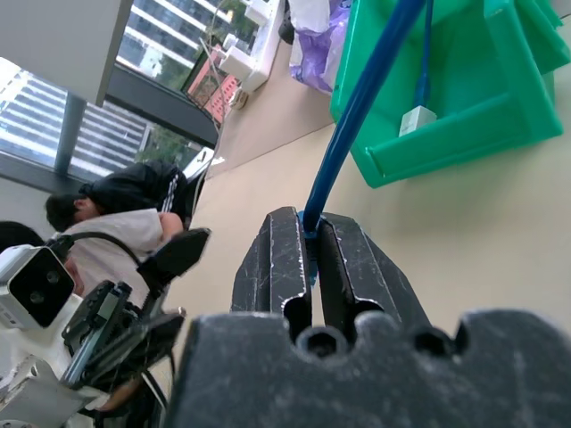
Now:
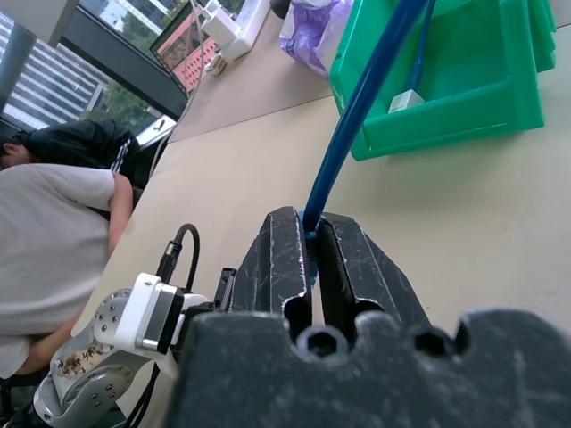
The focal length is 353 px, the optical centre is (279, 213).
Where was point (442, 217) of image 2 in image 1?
[467, 241]
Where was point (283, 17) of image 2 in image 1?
[291, 44]
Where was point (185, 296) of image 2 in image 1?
hidden
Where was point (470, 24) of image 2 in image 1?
[473, 26]
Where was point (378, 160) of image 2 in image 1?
[393, 185]
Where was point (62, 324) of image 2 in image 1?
hidden
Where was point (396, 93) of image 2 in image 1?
[405, 111]
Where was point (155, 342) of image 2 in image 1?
hidden
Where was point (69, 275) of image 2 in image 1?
hidden
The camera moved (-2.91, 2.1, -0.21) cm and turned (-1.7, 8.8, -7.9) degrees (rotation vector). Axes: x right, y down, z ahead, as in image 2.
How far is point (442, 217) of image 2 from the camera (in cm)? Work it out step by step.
Match in image 1: (467, 241)
Lens distortion: small
Corrected for the turn = (467, 241) rotated by (1.7, -8.8, 7.9) degrees = (398, 249)
Disparity in x = 398 - 442 = -44 px
Pixels from centre = 398 - 279 = 119 px
Depth = (focal length · move right - pixels from centre · move ahead) / disparity = (353 · (-2.91) - 119 · (-0.21)) / (-44) = (-1027.23 - (-24.99)) / (-44) = -1002.24 / (-44) = 22.8 cm
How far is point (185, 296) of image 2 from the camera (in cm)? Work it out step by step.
Match in image 1: hidden, so can't triangulate
Depth ≈ 27.3 cm
